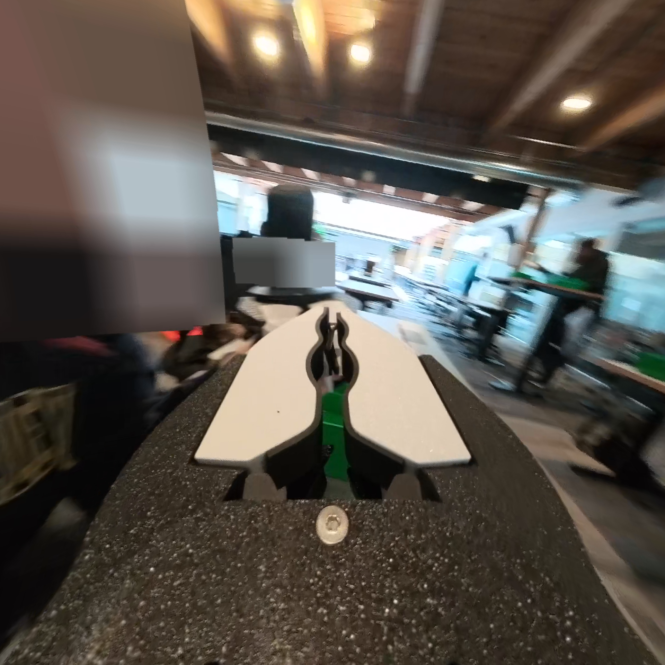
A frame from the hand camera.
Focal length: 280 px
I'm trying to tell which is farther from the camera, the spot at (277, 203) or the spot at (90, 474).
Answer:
The spot at (90, 474).
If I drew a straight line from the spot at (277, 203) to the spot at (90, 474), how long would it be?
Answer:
Around 13.5 inches.
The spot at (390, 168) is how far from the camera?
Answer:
Around 188.9 inches.
